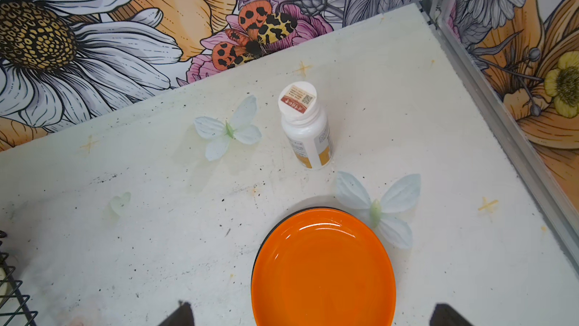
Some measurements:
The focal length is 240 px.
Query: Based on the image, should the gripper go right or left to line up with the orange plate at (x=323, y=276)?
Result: Right
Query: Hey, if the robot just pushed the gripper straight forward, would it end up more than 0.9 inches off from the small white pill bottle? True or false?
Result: True
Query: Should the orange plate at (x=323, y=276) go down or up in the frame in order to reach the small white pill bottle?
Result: Up
